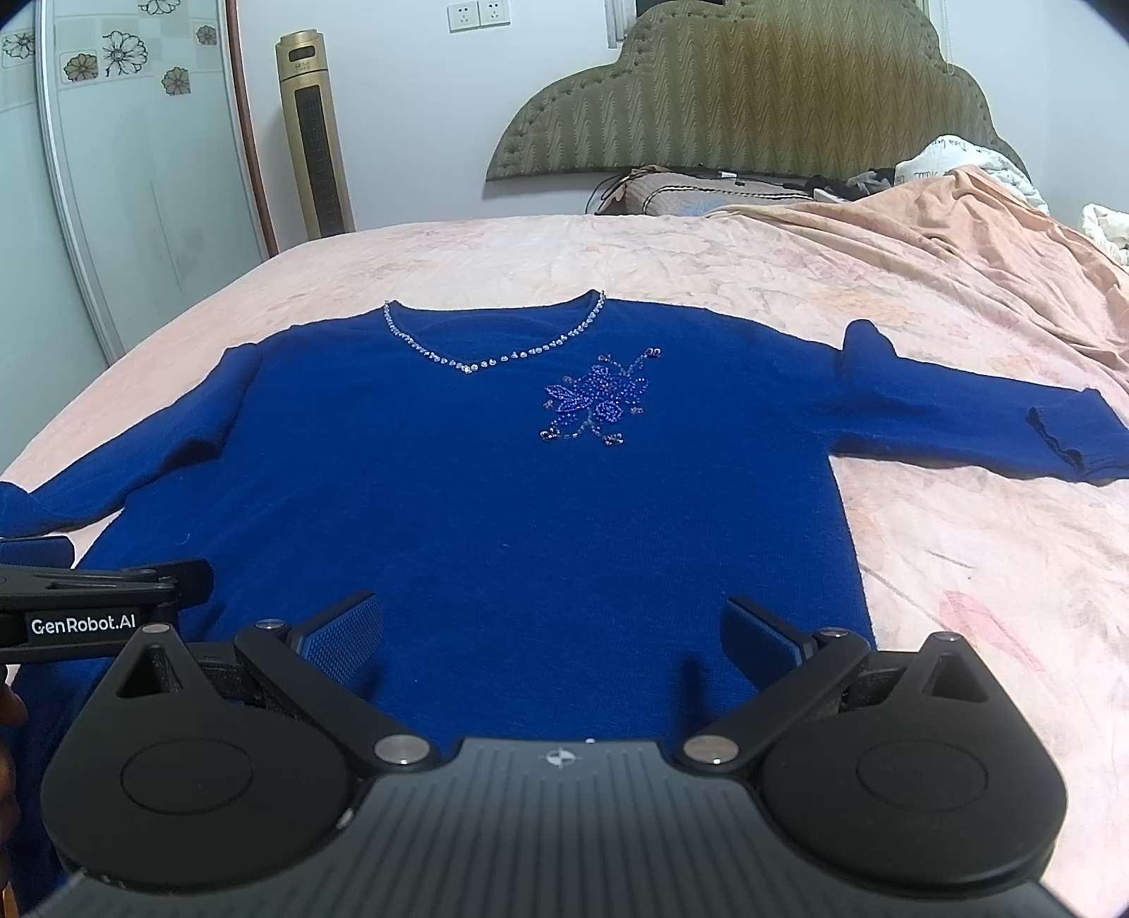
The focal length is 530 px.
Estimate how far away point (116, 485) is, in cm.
26.0
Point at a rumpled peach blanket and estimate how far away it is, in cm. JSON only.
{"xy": [952, 234], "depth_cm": 53.4}
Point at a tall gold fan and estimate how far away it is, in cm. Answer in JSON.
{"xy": [314, 134], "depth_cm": 103.1}
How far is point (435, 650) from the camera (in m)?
0.182
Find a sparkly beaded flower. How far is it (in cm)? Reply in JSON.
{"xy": [600, 398], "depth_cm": 30.3}
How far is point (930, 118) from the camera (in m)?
1.127
